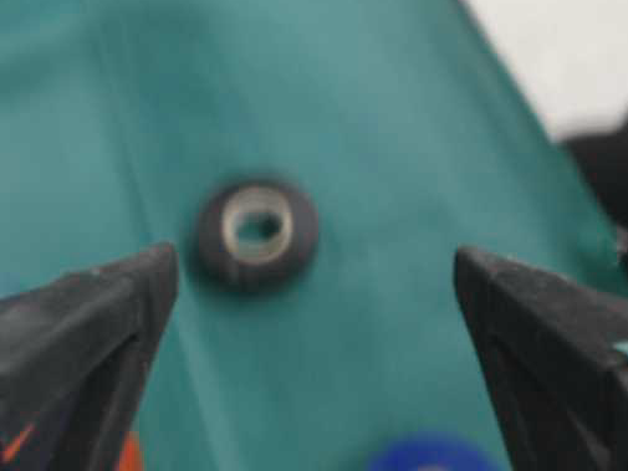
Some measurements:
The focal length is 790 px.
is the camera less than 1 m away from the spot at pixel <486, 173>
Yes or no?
Yes.
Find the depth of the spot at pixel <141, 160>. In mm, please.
473 mm.
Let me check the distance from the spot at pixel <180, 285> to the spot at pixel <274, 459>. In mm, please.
108 mm.
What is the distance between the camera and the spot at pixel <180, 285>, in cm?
43.6 cm.
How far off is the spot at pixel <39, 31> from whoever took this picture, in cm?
52.1 cm.
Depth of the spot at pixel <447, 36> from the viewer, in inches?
20.2 in.
